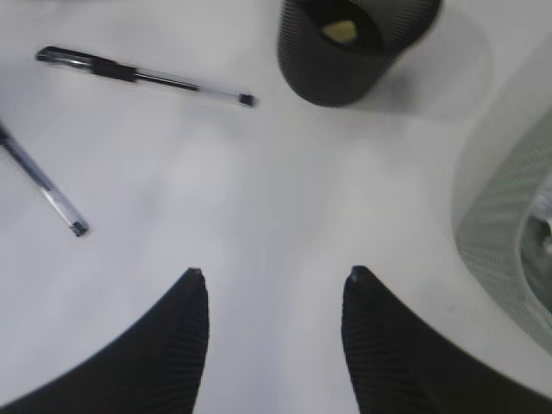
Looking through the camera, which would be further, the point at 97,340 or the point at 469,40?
the point at 469,40

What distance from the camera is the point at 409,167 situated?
0.31 metres

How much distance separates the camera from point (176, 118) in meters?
0.30

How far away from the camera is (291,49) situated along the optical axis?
262mm

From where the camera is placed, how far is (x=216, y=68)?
0.31 meters

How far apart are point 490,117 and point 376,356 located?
0.28 m

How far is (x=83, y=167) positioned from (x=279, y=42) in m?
0.16

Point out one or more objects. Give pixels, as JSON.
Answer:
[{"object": "holder", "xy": [353, 43]}]

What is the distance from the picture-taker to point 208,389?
28.9 cm

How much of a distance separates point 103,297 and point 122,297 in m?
0.01

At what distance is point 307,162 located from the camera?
306mm

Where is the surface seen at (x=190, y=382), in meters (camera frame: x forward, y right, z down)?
(0.097, -0.020, 0.044)

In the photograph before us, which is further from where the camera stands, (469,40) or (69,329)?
(469,40)

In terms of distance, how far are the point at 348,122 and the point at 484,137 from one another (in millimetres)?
101

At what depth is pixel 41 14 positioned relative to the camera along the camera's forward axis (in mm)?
302

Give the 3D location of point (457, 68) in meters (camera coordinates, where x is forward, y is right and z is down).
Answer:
(0.317, 0.134, -0.091)

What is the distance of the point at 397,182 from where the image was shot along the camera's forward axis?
30.9 cm
